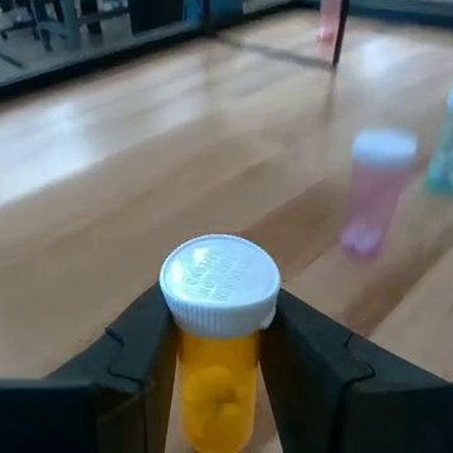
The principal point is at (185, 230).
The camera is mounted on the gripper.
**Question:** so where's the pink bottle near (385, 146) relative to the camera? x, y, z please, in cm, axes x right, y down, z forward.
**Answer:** [8.8, -3.7, 17.7]

